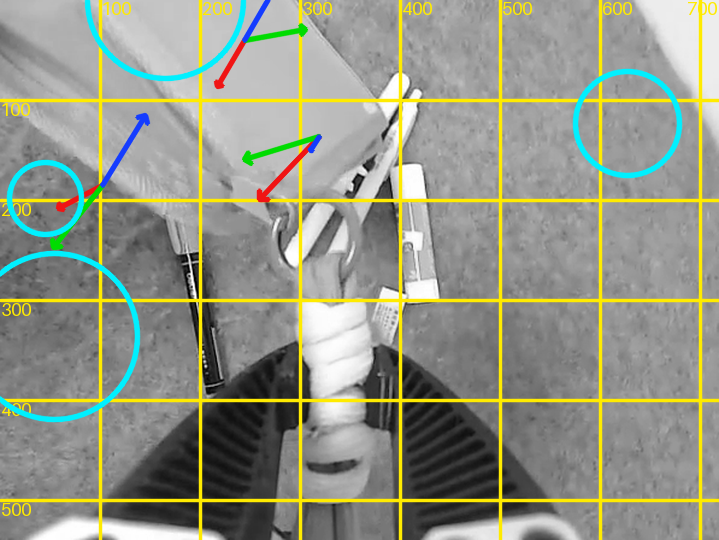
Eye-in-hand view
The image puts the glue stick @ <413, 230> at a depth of 316 millimeters.
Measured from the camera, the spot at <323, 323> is 127 millimeters away.
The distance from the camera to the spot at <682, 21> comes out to 380 millimeters.
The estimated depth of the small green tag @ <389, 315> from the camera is 320 millimeters.
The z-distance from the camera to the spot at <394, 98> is 328 millimeters.
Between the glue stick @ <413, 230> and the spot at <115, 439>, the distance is 192 millimeters.
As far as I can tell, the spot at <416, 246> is 316 millimeters from the camera.
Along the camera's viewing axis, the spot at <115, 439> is 279 millimeters out.
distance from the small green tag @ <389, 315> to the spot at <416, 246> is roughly 43 millimeters
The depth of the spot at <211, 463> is 91 millimeters.
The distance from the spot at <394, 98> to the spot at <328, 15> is 63 millimeters.
